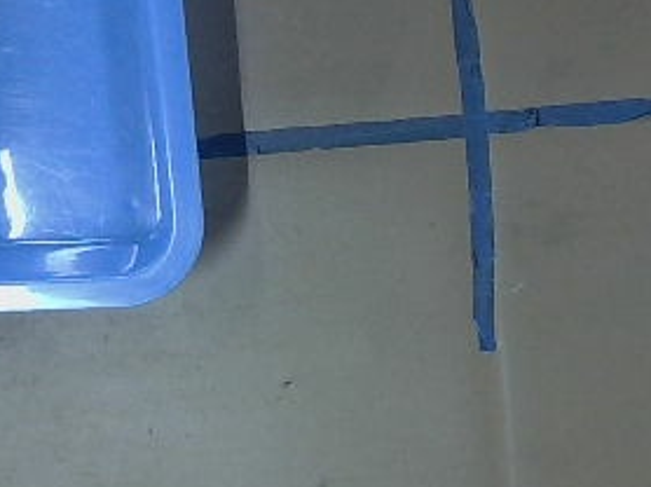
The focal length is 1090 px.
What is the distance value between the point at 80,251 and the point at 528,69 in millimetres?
210

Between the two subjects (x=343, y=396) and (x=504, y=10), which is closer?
(x=504, y=10)

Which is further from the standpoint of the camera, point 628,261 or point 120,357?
point 120,357

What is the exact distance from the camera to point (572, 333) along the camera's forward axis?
0.48m

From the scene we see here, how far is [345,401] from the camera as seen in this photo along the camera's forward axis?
1.638ft

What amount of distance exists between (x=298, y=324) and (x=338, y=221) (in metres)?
0.05

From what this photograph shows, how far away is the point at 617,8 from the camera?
0.45m

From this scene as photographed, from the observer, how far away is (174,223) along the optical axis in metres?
0.46

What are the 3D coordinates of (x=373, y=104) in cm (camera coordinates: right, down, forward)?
(2.1, -6.0, 47.1)

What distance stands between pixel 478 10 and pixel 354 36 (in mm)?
54

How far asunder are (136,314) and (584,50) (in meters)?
0.23

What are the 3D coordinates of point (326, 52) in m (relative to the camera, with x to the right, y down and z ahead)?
(0.001, -0.081, 0.470)

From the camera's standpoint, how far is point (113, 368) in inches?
20.04

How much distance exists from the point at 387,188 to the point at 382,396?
96 mm

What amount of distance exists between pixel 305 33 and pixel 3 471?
0.807 feet

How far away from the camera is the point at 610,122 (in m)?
0.46

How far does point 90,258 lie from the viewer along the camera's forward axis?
0.49 meters

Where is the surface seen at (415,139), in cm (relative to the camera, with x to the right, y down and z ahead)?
(3.9, -4.5, 47.2)

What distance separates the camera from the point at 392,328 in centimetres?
49.0

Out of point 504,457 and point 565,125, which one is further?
point 504,457

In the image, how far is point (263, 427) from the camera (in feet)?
1.66
